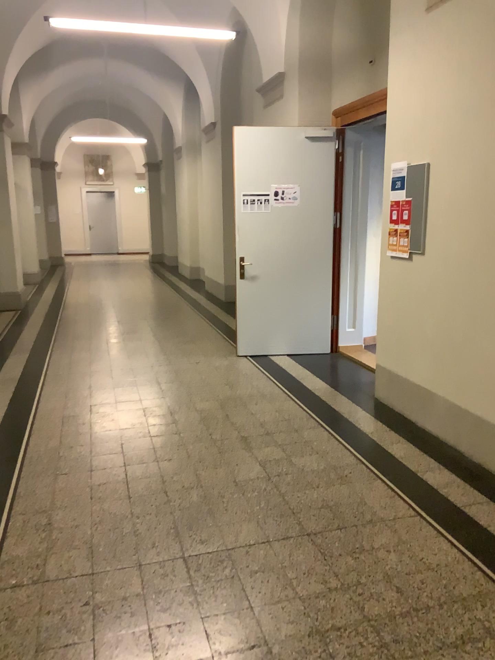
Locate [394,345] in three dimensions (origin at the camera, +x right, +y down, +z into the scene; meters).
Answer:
(1.13, 0.17, 4.20)

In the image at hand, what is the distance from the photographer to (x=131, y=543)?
2574 mm

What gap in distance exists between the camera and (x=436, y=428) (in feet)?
12.4

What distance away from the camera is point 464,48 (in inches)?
127

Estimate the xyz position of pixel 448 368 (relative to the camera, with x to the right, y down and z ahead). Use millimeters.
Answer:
(1328, 302, 3604)

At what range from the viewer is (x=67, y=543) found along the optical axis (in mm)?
2570

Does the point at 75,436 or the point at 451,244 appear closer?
the point at 451,244

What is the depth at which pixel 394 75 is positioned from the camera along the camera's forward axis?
13.0ft

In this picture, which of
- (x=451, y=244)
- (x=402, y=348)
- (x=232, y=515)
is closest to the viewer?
(x=232, y=515)

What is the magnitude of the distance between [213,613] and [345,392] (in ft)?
9.05

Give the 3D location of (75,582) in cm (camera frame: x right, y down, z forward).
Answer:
(-72, 109, 230)

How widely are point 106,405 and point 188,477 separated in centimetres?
144

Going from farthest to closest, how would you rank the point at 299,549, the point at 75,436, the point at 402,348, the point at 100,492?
the point at 402,348 → the point at 75,436 → the point at 100,492 → the point at 299,549

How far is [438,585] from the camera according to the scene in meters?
2.27

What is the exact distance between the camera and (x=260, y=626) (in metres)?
2.06

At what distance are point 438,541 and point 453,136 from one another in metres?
2.34

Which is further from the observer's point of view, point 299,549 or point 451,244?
point 451,244

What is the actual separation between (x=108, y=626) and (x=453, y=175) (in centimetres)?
305

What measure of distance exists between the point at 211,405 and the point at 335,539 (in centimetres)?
199

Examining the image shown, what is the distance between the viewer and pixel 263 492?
3.05 metres

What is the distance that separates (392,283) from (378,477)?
1.55m

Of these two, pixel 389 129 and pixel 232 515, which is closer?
pixel 232 515

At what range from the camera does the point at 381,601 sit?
218cm
